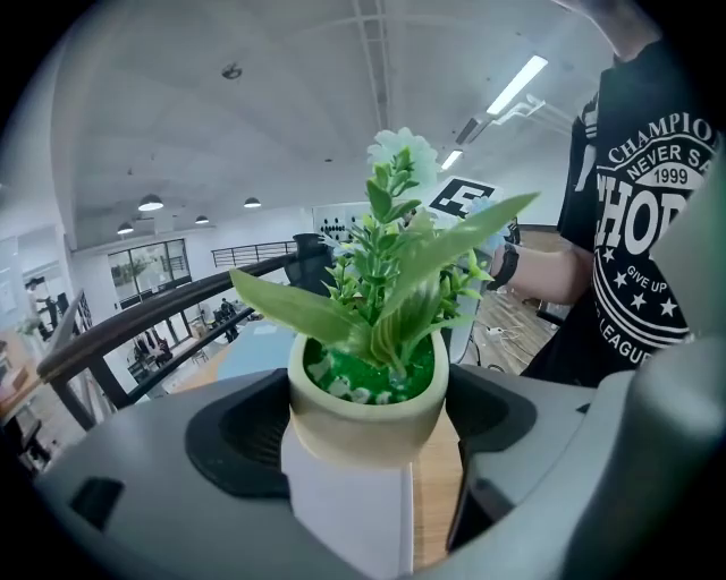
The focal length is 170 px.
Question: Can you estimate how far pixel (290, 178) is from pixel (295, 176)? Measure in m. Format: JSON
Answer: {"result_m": 0.18}

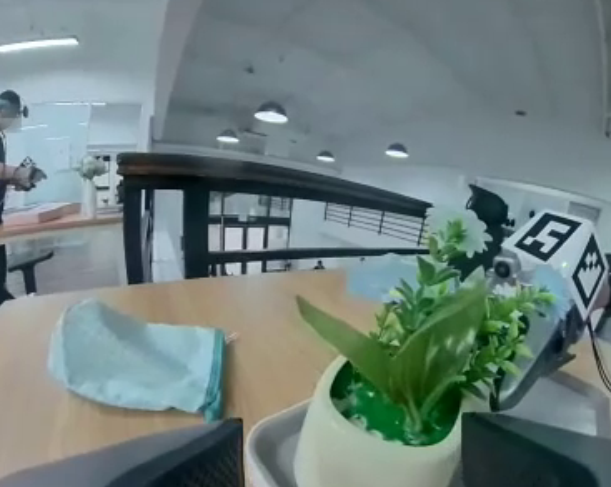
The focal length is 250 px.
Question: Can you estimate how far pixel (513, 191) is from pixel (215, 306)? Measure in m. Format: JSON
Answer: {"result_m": 8.12}

